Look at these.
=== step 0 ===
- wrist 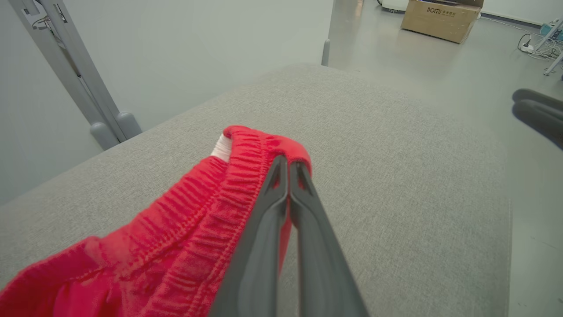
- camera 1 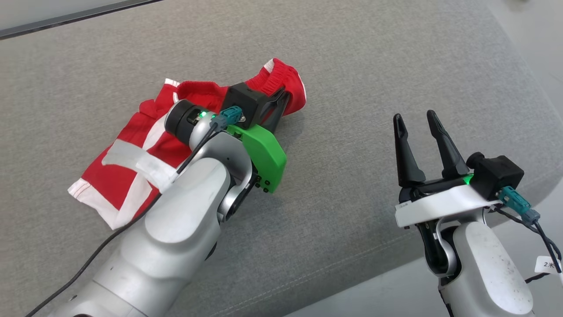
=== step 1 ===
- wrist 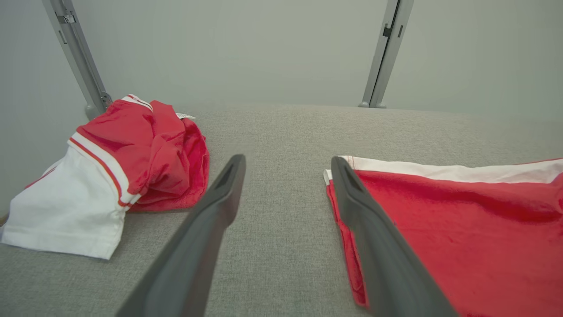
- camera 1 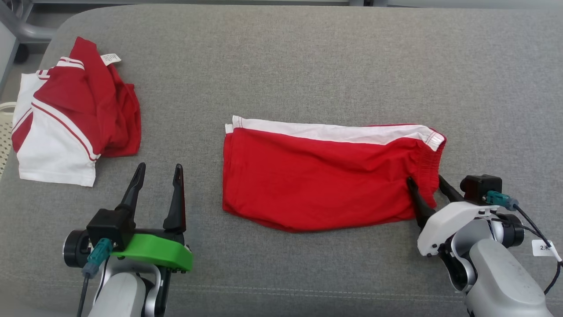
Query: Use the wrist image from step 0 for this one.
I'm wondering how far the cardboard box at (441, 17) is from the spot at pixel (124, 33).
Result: About 2253 millimetres
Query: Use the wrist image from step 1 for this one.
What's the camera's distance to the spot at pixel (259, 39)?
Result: About 679 millimetres
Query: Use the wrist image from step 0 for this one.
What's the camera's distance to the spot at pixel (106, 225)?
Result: About 204 millimetres
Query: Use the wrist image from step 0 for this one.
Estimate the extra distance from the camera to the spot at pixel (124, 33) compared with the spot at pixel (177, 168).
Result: About 231 millimetres
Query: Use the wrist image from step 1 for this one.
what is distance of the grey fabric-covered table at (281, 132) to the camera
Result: About 337 millimetres
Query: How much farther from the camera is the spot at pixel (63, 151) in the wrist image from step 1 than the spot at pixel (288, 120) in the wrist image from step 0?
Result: 235 millimetres
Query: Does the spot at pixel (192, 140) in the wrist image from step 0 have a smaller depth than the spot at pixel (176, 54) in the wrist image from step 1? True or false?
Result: True
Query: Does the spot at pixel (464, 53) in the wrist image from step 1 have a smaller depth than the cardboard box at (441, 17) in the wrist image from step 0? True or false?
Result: True
